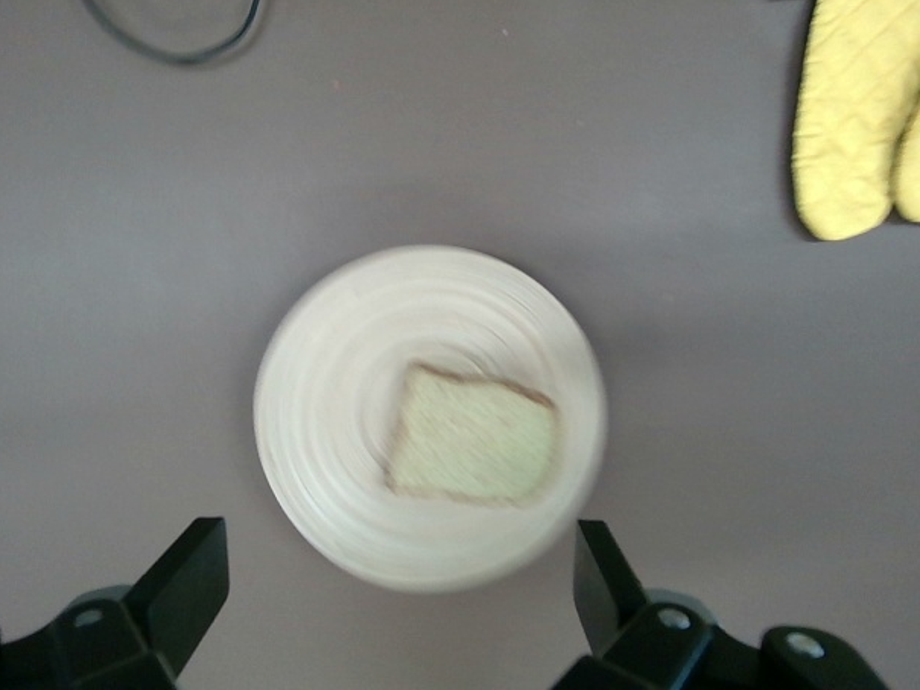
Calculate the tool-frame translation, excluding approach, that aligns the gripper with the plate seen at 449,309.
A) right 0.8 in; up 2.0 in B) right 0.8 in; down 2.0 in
A)
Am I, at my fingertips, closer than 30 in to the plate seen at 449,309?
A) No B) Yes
B)
